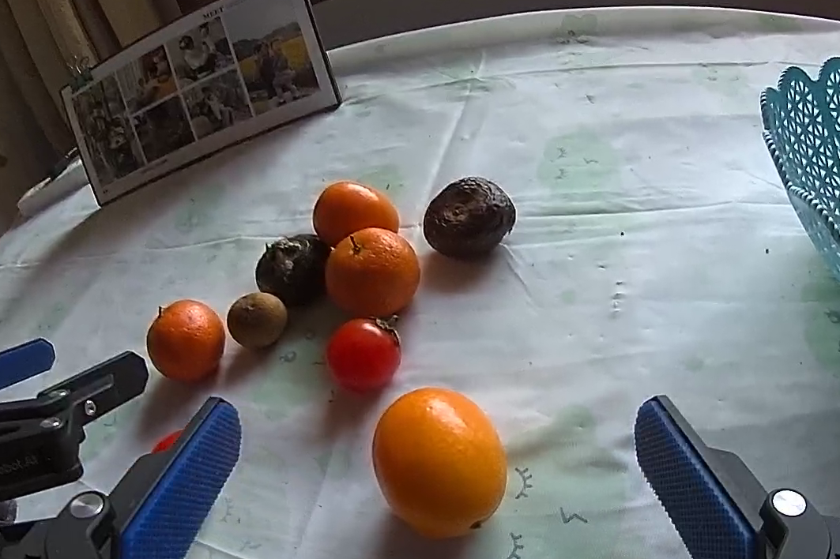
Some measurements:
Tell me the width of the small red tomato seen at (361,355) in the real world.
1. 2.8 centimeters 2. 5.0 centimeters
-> 1
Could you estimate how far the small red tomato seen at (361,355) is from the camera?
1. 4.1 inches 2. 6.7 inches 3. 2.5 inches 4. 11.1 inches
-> 2
